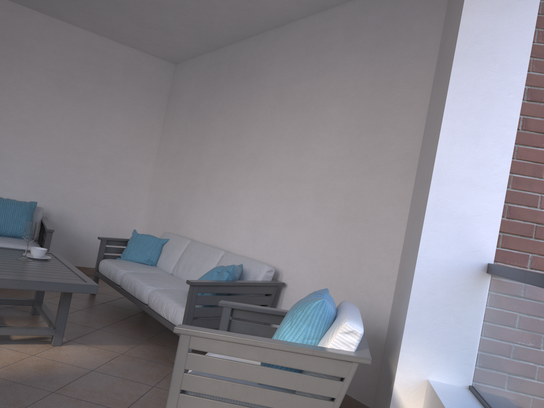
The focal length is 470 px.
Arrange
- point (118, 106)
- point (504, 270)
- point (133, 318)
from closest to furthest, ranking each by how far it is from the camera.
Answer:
point (504, 270) → point (133, 318) → point (118, 106)

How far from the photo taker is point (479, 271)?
7.41 ft

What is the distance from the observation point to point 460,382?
224cm

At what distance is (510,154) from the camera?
2271 mm

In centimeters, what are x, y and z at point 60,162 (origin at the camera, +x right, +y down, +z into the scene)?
(-249, -49, 555)

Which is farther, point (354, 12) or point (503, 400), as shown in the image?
point (354, 12)

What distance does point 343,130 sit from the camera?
3.48 metres

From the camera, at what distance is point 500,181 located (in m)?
2.27

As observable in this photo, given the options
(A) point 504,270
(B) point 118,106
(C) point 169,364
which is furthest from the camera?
(B) point 118,106

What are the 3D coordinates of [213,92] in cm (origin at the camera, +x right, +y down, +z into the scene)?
(-66, -125, 526)

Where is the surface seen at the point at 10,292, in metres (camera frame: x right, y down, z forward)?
(-2.40, 0.81, 4.32)

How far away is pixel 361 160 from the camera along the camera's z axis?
129 inches

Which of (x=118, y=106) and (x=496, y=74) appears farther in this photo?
(x=118, y=106)

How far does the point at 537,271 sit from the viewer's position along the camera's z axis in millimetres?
2226

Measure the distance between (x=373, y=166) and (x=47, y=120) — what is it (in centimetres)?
403

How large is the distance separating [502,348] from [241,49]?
3923mm

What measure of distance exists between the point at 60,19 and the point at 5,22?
57 cm

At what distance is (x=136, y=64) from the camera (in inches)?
235

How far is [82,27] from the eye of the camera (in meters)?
5.53

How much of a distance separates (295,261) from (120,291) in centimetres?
167

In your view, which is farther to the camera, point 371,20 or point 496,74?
point 371,20

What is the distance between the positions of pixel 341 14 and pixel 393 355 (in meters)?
2.62

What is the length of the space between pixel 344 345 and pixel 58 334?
215 cm
